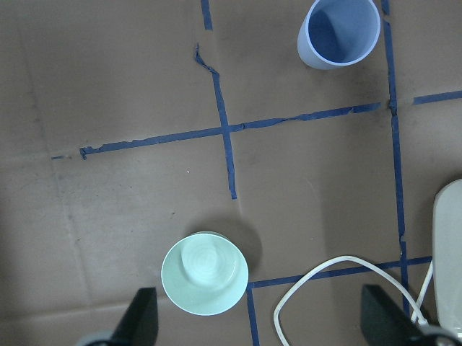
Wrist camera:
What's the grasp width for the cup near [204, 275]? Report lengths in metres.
0.118

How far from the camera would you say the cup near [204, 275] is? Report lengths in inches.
19.5

